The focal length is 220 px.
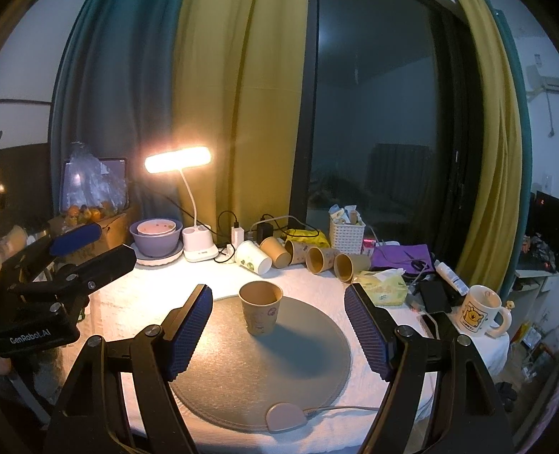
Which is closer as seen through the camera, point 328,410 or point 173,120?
point 328,410

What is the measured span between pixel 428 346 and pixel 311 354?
12.16 inches

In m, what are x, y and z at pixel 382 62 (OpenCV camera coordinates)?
(0.454, -0.726, 0.691)

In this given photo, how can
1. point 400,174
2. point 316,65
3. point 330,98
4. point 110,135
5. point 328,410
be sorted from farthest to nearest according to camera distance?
1. point 400,174
2. point 330,98
3. point 316,65
4. point 110,135
5. point 328,410

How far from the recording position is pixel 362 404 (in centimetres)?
22.4

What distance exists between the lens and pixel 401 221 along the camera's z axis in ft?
3.213

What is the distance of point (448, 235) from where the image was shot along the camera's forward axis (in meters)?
0.911

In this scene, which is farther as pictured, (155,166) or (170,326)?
(155,166)

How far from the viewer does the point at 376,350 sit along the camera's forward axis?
0.232 ft

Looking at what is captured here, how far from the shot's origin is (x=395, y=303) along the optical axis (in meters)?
0.436

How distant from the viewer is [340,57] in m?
0.642

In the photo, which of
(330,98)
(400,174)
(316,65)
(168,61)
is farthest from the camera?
(400,174)

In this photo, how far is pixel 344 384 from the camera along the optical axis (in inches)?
10.28

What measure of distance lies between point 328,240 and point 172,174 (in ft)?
1.791

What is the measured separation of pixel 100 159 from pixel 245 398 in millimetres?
740

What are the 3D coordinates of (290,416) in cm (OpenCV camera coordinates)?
(1.5, 24.3, 20.4)

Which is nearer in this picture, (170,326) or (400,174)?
(170,326)

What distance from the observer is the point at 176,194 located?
61.5 centimetres

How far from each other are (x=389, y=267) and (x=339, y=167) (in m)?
0.409

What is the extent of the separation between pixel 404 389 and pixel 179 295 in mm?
494

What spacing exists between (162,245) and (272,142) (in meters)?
0.425

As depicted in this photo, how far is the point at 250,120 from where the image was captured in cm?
56.1

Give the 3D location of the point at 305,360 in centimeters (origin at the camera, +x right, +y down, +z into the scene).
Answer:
(4.2, 21.7, 31.0)
